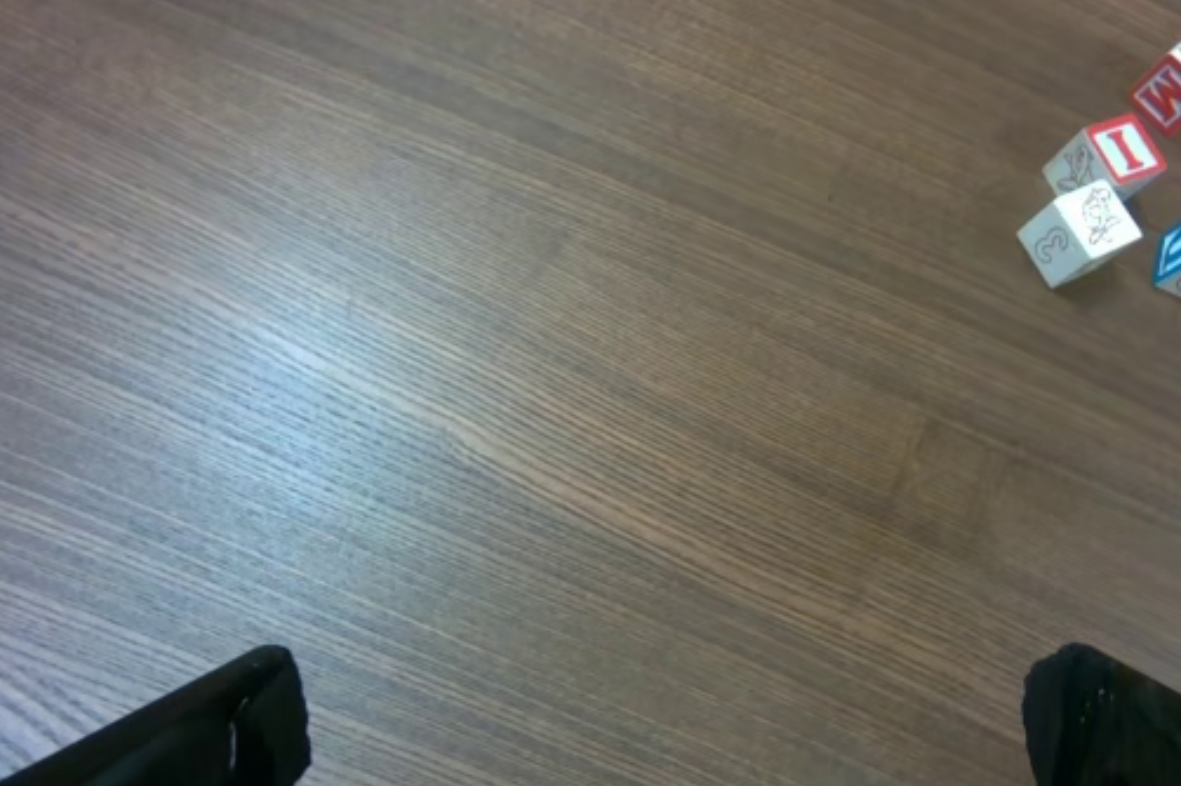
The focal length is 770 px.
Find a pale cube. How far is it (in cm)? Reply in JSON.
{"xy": [1083, 229], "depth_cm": 31.3}
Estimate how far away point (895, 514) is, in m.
0.29
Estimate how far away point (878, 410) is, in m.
0.30
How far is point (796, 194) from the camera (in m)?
0.33
